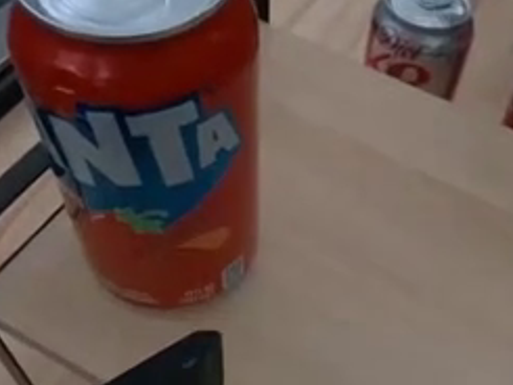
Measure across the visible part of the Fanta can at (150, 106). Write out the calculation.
True size ≈ 5.9 cm
Edge pixels: (28, 106), (256, 106)
Size in the image = 256 - 28 = 228 px
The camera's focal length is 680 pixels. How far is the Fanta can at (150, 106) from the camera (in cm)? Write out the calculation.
Distance = focal length * true size / size in the image = 680 * 5.9 / 228 = 17.6 cm
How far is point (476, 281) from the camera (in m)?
0.270
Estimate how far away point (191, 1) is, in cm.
16.3
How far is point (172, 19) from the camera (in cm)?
15.8
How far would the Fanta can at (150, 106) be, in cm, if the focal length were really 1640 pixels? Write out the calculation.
Distance = focal length * true size / size in the image = 1640 * 5.9 / 228 = 42.4 cm
